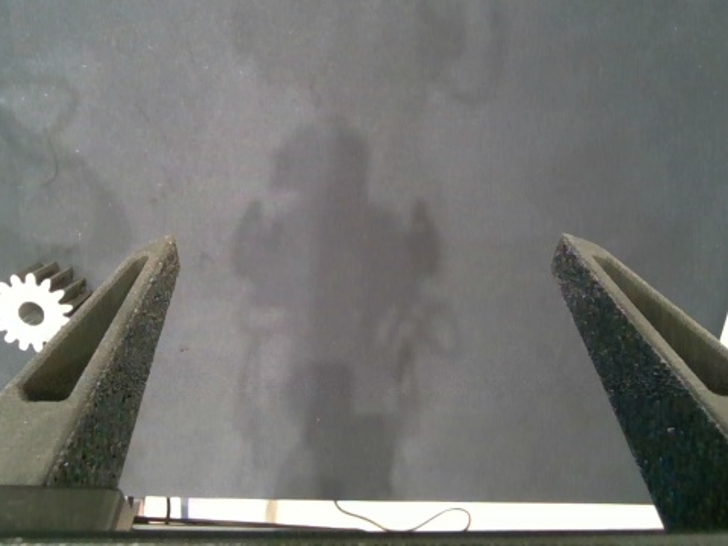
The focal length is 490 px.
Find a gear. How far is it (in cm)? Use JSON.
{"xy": [35, 304], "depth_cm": 30.4}
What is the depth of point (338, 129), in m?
0.302
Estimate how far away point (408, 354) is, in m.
0.344
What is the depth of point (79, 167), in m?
0.304
